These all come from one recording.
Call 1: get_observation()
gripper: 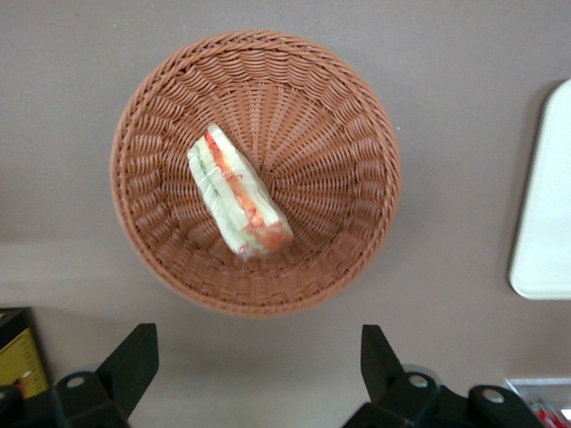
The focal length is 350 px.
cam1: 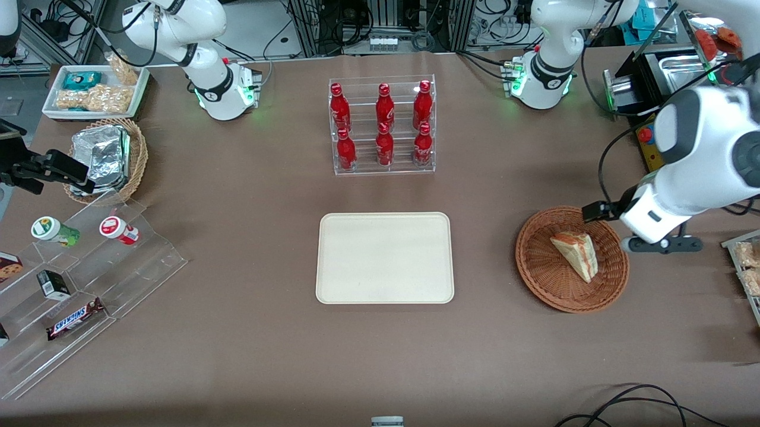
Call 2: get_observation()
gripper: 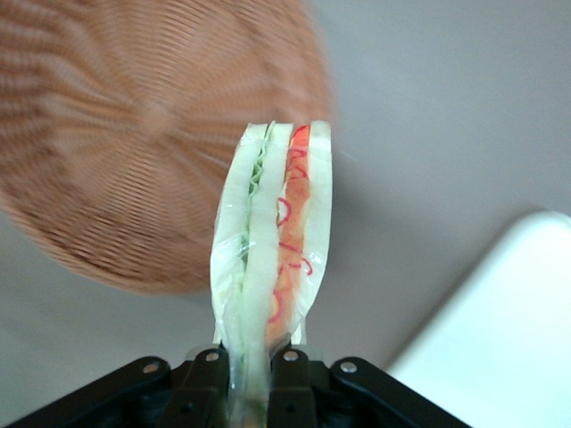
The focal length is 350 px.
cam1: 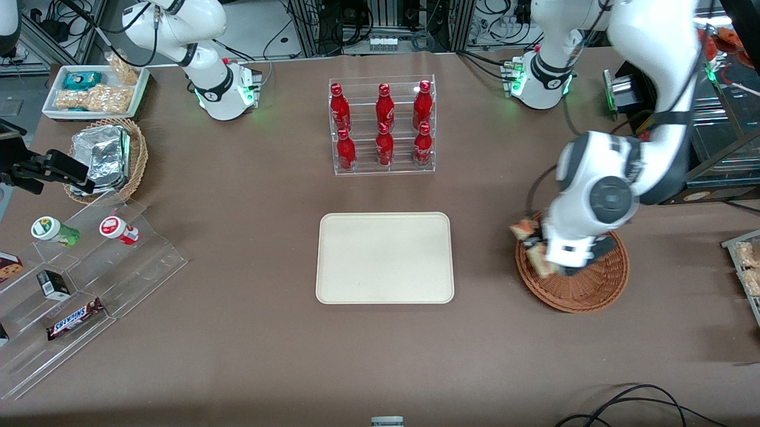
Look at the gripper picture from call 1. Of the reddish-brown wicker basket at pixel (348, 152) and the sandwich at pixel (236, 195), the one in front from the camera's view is the sandwich.
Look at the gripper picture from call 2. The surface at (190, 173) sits 12.2 inches from the camera.
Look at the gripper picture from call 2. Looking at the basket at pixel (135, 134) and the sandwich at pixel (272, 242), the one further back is the basket.
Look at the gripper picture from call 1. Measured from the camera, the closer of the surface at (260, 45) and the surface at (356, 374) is the surface at (260, 45).
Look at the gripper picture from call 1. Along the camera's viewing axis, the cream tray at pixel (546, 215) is 16.4 inches out.
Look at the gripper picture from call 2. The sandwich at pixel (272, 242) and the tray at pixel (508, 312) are 11.4 inches apart.
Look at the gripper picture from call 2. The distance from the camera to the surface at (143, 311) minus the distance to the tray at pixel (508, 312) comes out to 2.0 inches.
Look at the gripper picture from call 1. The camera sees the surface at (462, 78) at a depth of 14.7 inches.
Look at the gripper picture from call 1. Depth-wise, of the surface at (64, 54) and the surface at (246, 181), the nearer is the surface at (246, 181).
